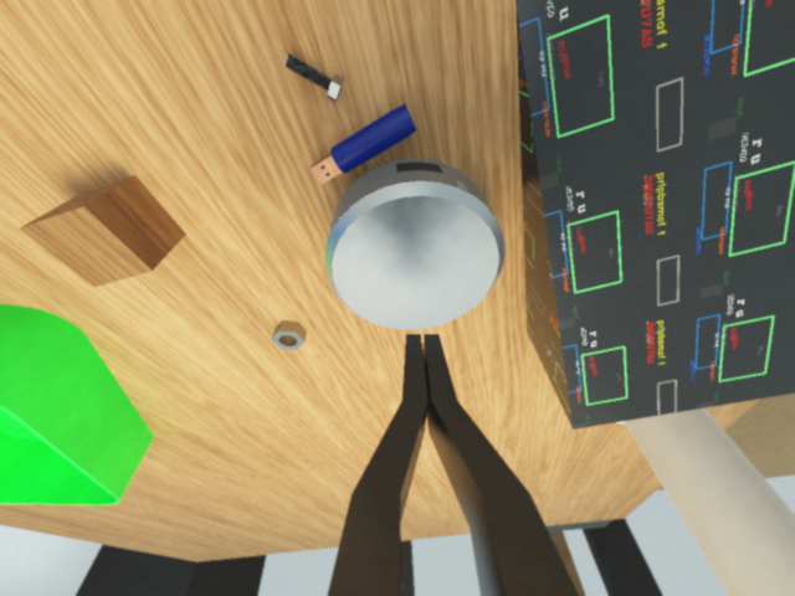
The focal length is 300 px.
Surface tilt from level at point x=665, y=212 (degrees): 21°
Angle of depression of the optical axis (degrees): 47°
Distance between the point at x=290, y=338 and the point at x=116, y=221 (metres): 0.116 metres
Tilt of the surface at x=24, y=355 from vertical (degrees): 0°
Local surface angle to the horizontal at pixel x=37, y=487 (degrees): 90°
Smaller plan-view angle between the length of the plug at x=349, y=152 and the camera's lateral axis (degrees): 28°
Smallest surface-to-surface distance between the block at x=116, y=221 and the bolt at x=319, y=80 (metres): 0.089 metres
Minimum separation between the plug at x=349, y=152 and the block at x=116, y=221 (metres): 0.081 metres
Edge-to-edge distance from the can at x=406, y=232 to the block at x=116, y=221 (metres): 0.077 metres
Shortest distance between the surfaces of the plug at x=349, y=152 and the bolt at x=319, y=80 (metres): 0.013 metres
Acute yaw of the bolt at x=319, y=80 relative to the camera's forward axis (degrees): 59°
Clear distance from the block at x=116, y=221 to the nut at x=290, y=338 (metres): 0.076 metres
